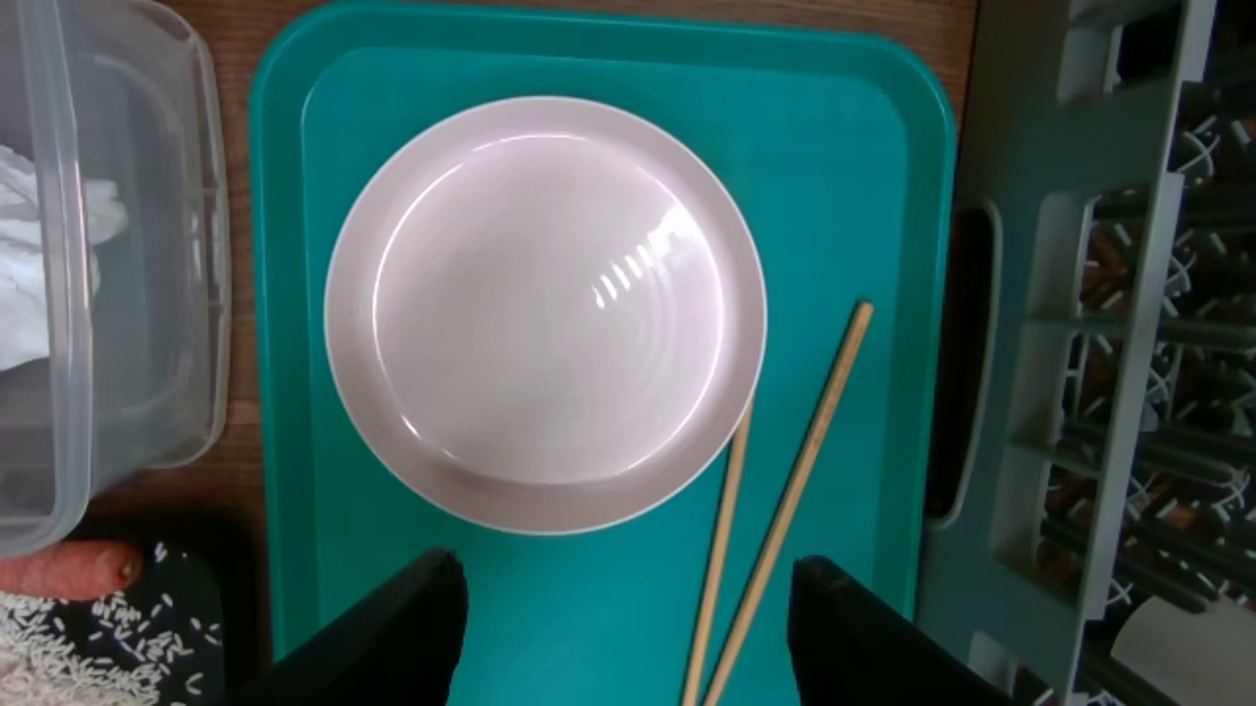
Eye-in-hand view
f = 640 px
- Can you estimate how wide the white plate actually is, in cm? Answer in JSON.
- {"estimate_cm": 18.5}
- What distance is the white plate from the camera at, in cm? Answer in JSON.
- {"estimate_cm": 28.5}
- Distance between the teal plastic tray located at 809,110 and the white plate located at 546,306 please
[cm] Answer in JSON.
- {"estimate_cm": 15.0}
